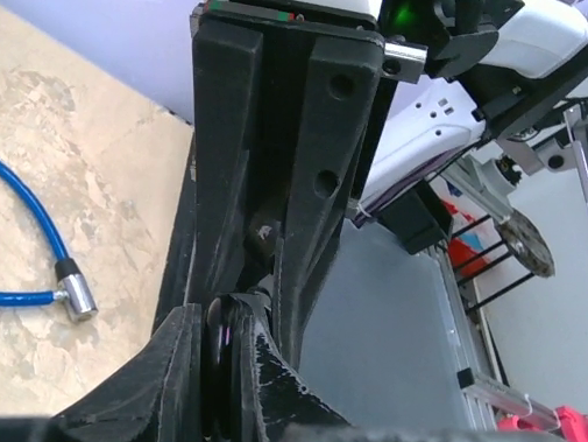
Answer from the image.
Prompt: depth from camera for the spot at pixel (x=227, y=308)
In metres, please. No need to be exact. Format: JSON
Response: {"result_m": 0.13}

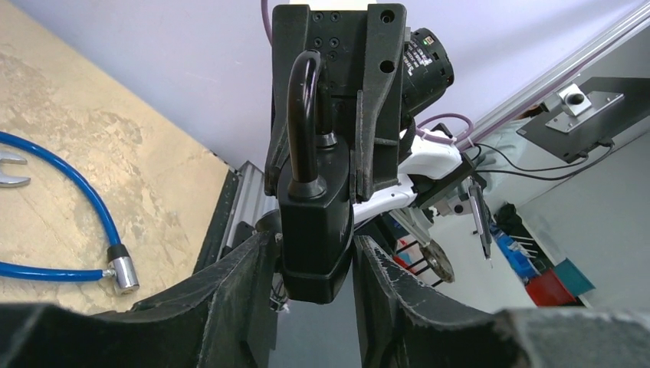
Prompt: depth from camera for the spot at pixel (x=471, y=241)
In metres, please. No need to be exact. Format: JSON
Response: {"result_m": 2.94}

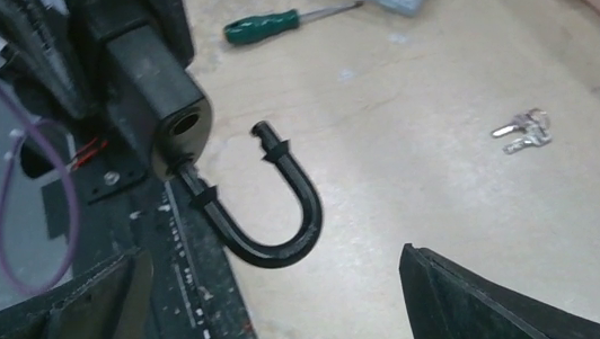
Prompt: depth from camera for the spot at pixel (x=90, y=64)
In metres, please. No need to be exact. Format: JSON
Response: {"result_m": 0.15}

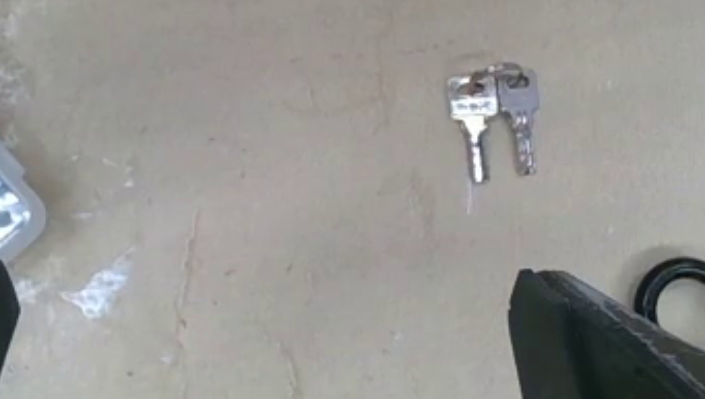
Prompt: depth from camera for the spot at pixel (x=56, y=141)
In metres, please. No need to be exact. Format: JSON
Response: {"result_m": 0.32}

